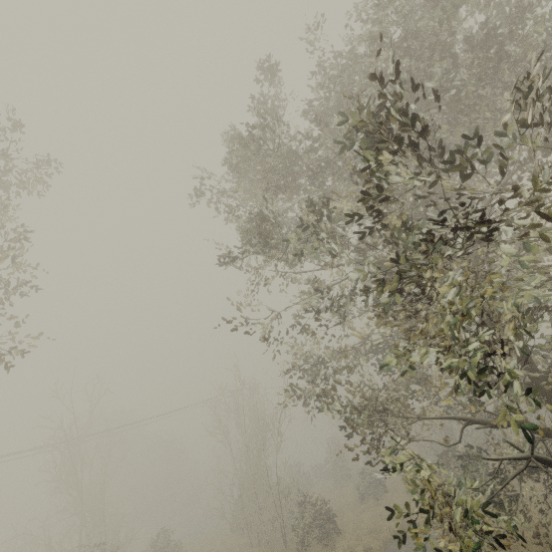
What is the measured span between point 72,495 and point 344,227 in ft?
100

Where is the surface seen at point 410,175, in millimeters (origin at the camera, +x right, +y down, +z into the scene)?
(1288, -956, 3041)

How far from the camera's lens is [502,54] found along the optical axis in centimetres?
647

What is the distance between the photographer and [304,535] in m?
16.4

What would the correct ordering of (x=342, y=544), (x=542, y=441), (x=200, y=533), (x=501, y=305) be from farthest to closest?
(x=200, y=533) > (x=342, y=544) > (x=542, y=441) > (x=501, y=305)

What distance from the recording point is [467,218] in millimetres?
3320

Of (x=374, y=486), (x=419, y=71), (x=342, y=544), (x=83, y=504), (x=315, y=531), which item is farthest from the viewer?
(x=83, y=504)

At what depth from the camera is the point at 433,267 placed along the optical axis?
360 cm

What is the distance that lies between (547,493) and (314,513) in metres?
12.3

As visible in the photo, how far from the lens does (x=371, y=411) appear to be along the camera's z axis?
27.0 feet

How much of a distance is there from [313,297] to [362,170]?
462 cm

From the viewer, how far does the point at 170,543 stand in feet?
73.5

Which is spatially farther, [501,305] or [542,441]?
[542,441]

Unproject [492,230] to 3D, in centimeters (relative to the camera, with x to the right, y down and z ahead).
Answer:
(230, -48, 334)

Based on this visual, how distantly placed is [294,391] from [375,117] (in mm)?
8577

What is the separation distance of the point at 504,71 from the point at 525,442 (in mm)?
10475

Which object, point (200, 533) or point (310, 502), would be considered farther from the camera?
point (200, 533)

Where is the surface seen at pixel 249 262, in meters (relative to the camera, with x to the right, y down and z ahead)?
(-0.67, -0.35, 8.36)

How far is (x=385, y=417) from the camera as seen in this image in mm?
7720

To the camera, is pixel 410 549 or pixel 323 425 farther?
pixel 323 425

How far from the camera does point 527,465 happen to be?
554cm
